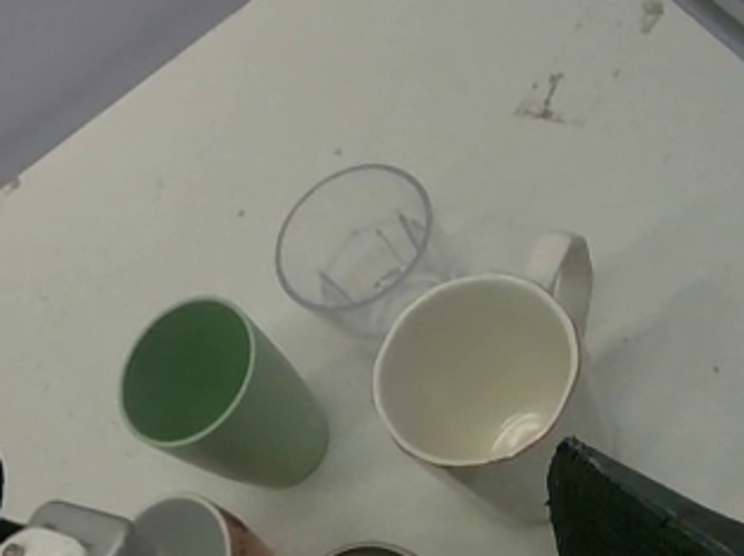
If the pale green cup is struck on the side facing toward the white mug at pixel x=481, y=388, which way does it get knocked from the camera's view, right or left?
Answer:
Left.
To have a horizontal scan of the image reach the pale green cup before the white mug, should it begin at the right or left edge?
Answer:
Left.
